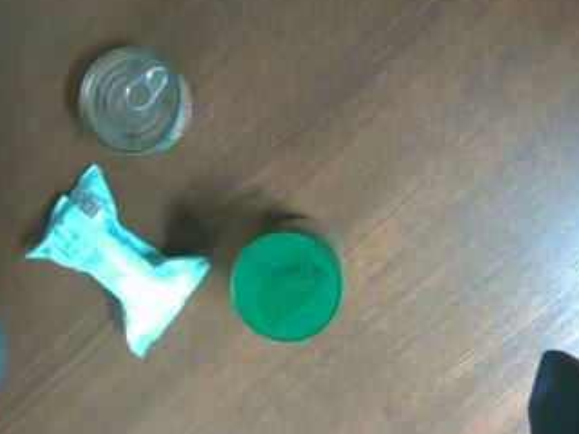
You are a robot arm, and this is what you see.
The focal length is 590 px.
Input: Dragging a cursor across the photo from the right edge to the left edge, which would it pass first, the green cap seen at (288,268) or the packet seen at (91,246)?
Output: the green cap
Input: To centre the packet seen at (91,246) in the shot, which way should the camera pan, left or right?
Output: left
